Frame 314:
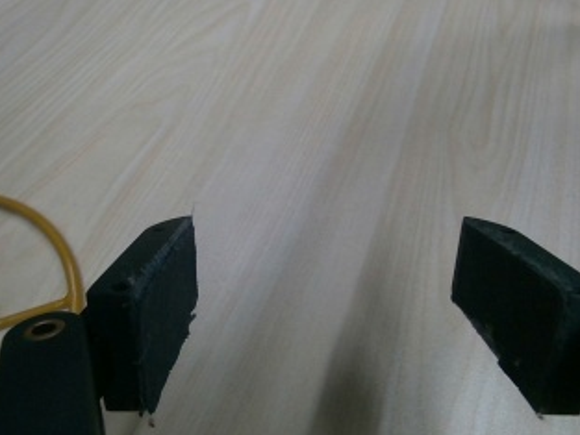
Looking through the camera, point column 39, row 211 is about 188 millimeters away.
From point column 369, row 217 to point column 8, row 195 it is 173 millimeters.
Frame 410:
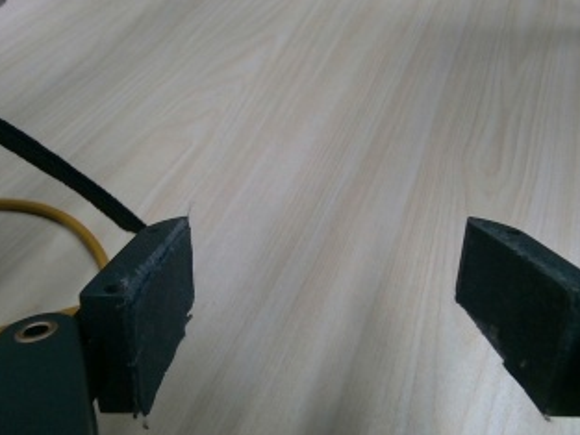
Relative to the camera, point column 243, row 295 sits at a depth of 173 millimeters.
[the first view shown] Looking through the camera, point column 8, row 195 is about 195 millimeters away.
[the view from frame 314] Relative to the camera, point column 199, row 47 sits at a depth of 256 millimeters.
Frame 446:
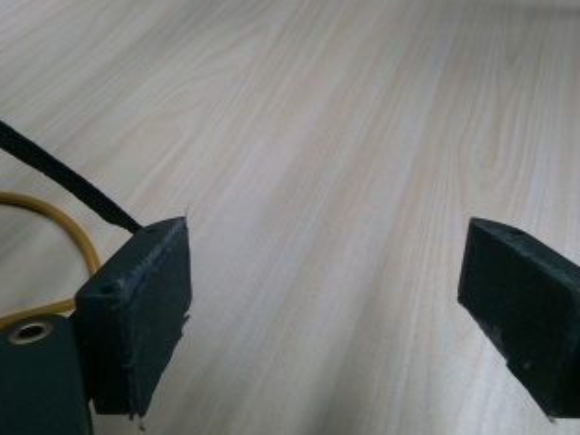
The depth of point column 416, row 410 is 140 millimeters.
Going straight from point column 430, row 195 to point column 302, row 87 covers 108 millimeters.
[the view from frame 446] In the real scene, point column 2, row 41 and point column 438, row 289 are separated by 343 millimeters, point to point.
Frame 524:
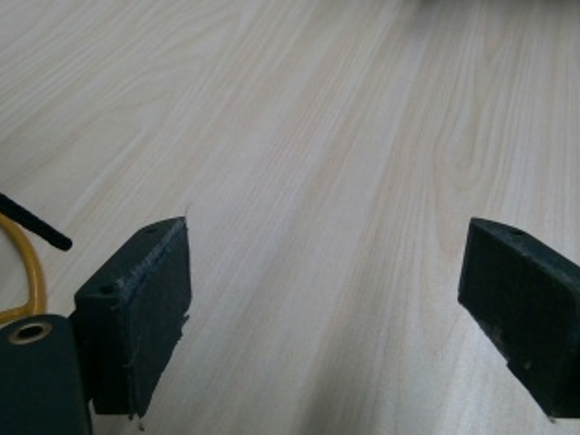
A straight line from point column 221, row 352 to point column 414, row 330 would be 71 millimeters long.
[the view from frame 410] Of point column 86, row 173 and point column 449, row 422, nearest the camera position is point column 449, row 422.
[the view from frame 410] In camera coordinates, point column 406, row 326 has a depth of 162 millimeters.
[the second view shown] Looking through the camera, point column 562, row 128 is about 230 millimeters away.
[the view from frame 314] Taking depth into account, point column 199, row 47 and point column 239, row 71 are 39 millimeters apart.
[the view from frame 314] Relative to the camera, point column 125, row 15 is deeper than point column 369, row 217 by 102 millimeters.
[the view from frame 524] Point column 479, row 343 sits 147 millimeters from the camera.
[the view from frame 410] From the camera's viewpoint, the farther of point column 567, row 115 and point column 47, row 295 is point column 567, row 115.
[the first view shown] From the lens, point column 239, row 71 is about 240 millimeters away.
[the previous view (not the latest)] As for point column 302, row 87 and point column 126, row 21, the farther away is point column 126, row 21.
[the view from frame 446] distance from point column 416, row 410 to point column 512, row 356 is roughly 67 millimeters
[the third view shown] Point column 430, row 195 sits 197 millimeters from the camera.
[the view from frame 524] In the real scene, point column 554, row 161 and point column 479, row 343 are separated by 113 millimeters, point to point.
